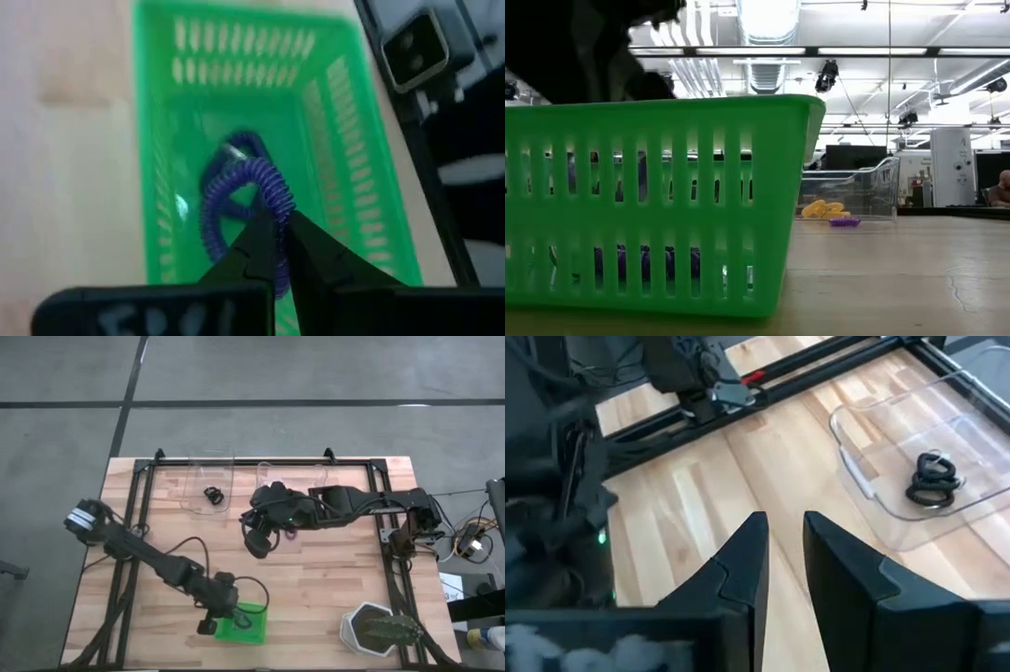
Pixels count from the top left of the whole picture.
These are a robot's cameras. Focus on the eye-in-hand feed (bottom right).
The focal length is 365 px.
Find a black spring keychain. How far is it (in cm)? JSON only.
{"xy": [933, 480], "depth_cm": 45.7}
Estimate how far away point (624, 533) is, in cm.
51.7
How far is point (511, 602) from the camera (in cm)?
18.7
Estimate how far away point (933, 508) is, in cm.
45.6
